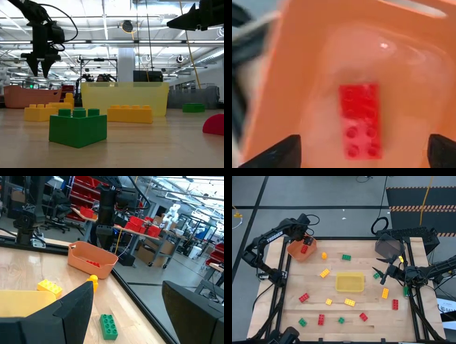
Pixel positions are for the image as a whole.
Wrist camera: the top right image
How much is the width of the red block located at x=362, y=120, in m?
0.03m
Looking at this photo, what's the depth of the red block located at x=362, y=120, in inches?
8in
